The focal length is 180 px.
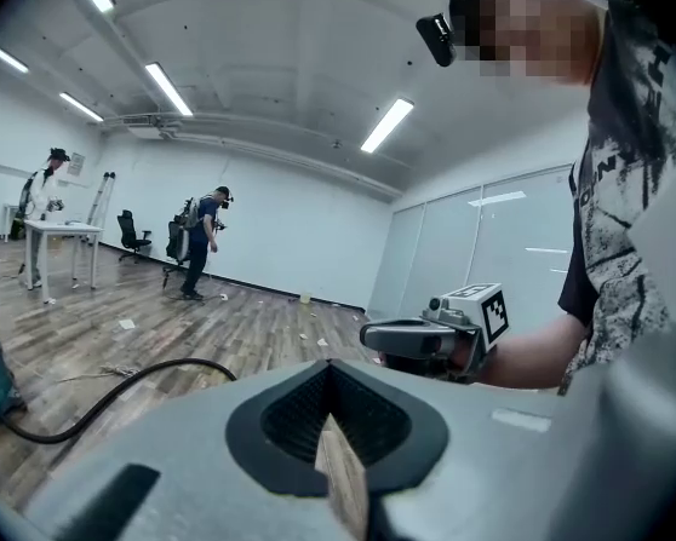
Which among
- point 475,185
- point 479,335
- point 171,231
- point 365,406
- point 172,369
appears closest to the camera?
point 365,406

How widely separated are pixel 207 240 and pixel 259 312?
125.9cm

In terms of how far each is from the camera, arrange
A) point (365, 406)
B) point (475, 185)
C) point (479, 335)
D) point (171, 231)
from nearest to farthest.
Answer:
point (365, 406) < point (479, 335) < point (475, 185) < point (171, 231)

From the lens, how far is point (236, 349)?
1.497 metres

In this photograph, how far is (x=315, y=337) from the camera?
2291 millimetres

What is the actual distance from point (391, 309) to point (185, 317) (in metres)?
3.057

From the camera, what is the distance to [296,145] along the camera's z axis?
322.1cm

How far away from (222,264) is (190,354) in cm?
261.4

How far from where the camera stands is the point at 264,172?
11.068ft

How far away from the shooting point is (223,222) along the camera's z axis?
3.275 metres

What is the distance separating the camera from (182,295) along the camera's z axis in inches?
82.65

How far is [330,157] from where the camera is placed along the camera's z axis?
11.159 ft

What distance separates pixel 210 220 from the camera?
1953mm

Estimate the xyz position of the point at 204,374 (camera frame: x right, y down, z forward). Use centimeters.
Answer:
(-95.8, 76.2, 103.3)

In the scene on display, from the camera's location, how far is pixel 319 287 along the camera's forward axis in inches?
153.34

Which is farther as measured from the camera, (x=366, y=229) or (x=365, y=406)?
(x=366, y=229)

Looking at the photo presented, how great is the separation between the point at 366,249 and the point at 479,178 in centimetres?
252.5

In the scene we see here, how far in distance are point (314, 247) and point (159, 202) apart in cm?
363.4

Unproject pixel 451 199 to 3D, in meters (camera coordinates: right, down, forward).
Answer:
(1.621, -1.014, 2.341)

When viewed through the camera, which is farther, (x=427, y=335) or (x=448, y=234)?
(x=448, y=234)

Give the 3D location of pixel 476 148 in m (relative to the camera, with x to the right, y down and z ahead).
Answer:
(1.875, -1.625, 1.896)

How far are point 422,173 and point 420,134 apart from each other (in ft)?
2.342

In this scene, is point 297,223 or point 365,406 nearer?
point 365,406
